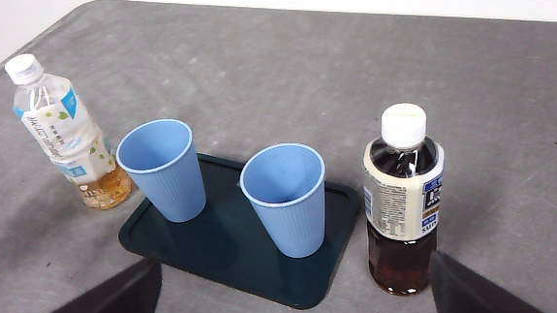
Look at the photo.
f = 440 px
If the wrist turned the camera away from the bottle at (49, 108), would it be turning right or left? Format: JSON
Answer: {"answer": "right"}
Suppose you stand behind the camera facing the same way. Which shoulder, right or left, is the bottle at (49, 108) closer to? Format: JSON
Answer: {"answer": "left"}
